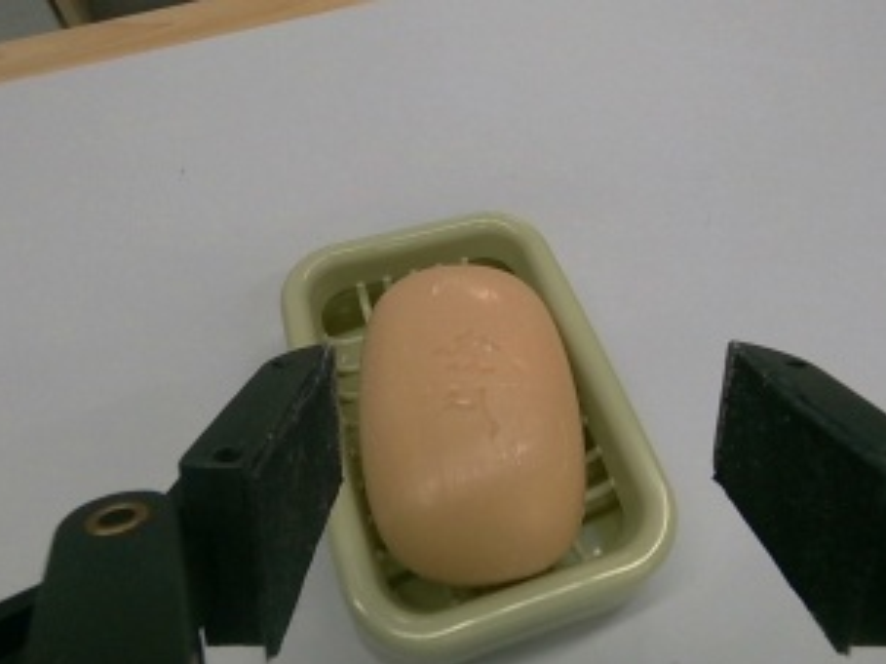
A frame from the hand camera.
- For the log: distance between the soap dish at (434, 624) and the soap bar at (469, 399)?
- 5.2 cm
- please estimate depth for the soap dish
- 14.4 cm
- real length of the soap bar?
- 8.3 cm
